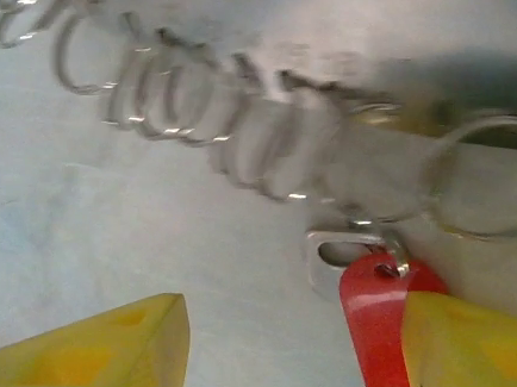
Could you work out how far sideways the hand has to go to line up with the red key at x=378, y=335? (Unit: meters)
right: 0.018
